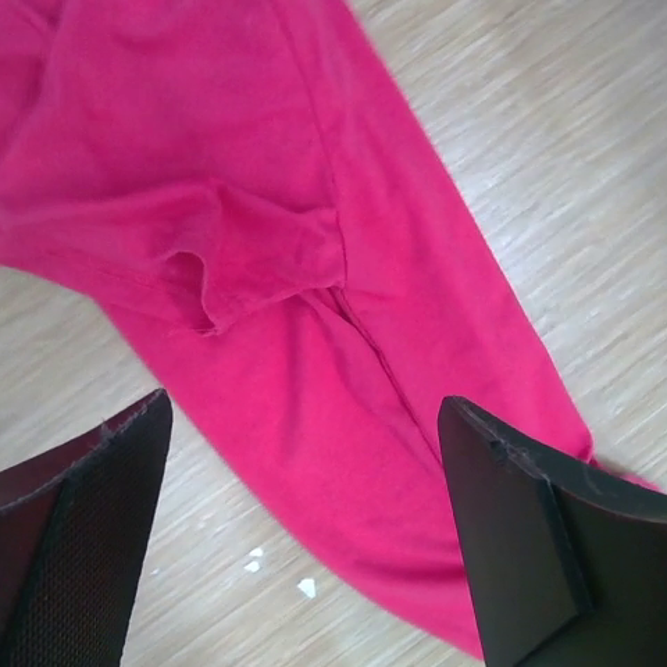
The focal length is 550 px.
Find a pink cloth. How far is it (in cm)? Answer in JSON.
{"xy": [216, 167], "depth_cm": 27.0}
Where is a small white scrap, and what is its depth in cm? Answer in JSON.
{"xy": [309, 587], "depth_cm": 35.7}
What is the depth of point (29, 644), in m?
0.074
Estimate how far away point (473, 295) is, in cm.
32.1
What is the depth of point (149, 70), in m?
0.256
